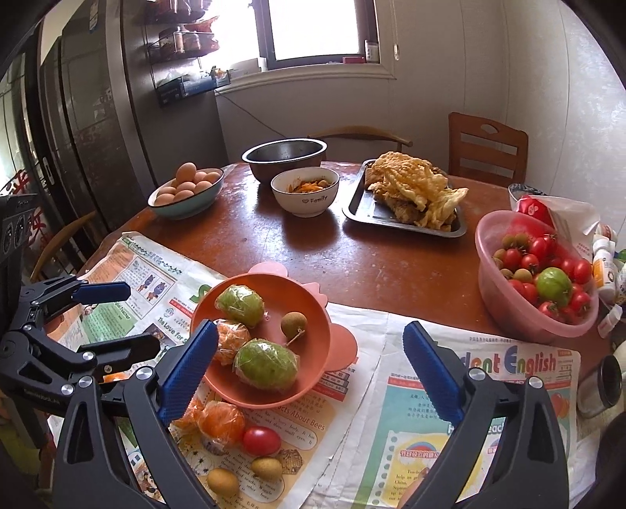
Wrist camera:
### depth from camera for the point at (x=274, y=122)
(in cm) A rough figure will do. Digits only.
108

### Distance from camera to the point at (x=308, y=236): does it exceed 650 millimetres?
No.

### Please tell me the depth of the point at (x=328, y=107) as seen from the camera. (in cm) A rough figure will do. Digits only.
100

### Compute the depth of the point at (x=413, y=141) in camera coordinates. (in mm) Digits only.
1005

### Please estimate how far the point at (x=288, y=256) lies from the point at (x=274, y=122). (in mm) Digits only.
1035

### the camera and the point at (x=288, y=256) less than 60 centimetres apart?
Yes.

